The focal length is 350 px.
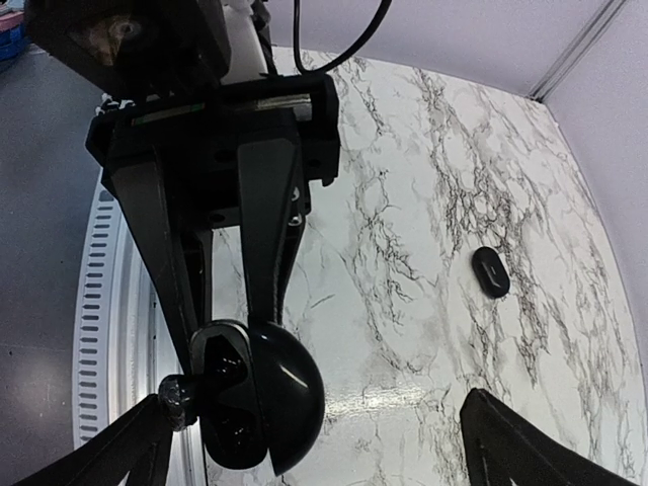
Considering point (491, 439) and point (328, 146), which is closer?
point (491, 439)

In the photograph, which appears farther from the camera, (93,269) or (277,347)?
(93,269)

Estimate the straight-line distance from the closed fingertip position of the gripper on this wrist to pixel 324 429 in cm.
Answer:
23.4

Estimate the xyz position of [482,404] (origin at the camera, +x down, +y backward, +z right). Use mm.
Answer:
(46, -84, 47)

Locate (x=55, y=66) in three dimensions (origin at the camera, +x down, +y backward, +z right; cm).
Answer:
(-28.0, -40.4, -41.9)

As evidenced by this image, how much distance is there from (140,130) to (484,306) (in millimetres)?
401

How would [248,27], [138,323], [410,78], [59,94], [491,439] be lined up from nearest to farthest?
[491,439]
[248,27]
[138,323]
[59,94]
[410,78]

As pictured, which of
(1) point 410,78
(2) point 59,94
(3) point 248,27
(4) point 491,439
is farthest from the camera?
(1) point 410,78

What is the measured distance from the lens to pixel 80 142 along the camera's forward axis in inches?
14.18

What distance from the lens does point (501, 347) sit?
36.7 cm

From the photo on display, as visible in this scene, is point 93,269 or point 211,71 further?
point 93,269

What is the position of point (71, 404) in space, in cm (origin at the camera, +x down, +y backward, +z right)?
(15.4, -24.8, -23.0)

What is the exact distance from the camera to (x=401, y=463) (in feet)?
0.952

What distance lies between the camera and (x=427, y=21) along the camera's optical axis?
0.533m

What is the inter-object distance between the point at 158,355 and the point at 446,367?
29.3 cm

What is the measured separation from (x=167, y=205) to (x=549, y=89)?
891mm

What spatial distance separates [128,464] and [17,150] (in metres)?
0.473

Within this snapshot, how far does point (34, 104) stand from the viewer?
367mm

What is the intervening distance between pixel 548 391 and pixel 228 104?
47.6cm

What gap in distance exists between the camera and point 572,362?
1.248 ft

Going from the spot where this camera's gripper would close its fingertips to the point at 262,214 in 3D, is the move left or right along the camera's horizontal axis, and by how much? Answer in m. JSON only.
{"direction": "left", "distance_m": 0.018}

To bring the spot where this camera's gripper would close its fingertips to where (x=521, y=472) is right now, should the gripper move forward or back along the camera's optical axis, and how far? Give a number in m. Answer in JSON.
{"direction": "back", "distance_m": 0.034}

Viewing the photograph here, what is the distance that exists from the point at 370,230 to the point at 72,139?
0.392 m

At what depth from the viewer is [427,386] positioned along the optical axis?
33.0 centimetres

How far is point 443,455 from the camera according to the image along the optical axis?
0.300m

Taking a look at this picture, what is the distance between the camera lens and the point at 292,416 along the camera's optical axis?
3.26 inches

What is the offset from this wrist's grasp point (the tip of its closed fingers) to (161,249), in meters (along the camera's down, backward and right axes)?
(-0.049, -0.010, -0.050)
